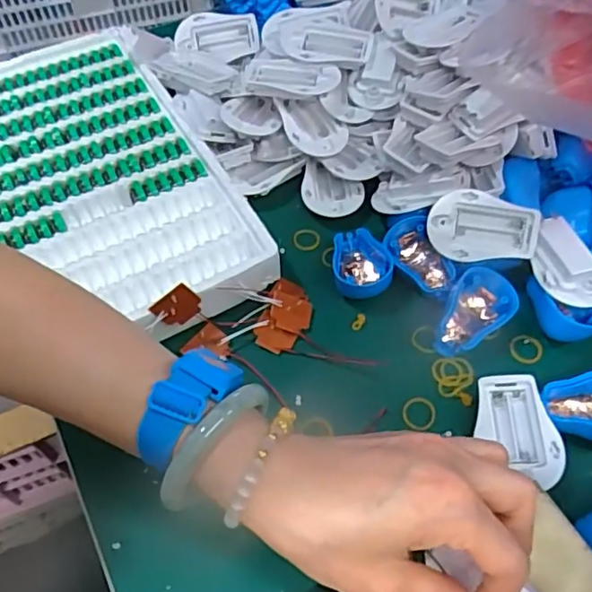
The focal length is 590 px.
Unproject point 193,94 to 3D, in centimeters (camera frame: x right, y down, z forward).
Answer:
(-9.3, -18.2, 53.0)

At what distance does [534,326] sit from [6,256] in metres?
0.361

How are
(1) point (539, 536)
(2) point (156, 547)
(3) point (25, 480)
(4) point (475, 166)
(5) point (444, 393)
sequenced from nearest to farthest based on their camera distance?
(1) point (539, 536) → (2) point (156, 547) → (5) point (444, 393) → (4) point (475, 166) → (3) point (25, 480)

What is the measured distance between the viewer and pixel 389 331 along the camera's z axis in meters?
0.447

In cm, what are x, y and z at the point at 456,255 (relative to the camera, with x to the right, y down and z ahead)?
(12.2, -3.1, 44.9)

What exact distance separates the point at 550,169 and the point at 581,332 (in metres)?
0.145

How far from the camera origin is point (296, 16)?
21.33 inches

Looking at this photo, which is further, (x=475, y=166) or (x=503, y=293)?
(x=475, y=166)

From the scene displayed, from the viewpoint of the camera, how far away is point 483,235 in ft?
1.488

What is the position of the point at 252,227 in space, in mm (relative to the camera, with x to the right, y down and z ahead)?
(-34, -54, 463)

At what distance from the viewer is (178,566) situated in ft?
1.168

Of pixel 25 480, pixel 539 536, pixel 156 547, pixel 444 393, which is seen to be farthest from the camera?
pixel 25 480

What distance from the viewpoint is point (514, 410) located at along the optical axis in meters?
0.401

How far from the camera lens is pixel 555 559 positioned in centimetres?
30.9

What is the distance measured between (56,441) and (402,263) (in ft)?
1.632

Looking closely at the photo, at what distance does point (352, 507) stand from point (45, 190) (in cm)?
38.4

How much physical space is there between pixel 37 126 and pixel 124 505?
350 millimetres

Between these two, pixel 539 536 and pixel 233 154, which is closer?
pixel 539 536

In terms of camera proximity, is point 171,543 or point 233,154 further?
point 233,154

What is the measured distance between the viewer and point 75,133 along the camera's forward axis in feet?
1.746

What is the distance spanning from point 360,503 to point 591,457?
9.14 inches

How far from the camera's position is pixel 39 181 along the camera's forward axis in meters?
0.495

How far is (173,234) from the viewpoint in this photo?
468mm
